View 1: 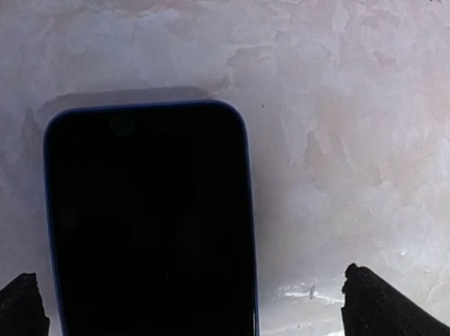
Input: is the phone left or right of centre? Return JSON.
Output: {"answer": "left"}
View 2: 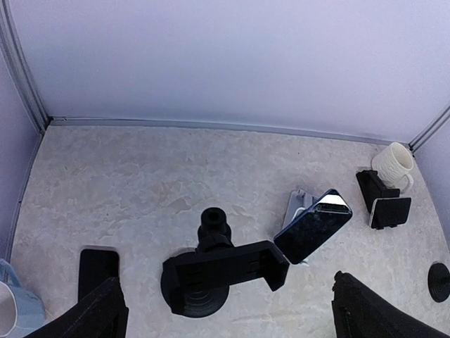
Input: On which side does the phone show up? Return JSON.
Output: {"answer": "right"}
